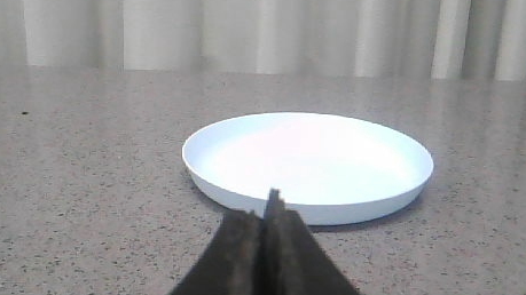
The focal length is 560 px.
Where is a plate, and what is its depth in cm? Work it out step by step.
Pixel: (338, 169)
Edge pixels: (185, 163), (430, 174)
Span in the image = √((430 - 185)² + (174 - 163)²) = 245 px
Real span ≈ 17.5 cm
Depth = focal length · real span / span in the image = 560 · 17.5 / 245 = 40.0 cm
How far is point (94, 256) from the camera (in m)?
0.311
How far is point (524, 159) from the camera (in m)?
0.474
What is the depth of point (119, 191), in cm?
39.2
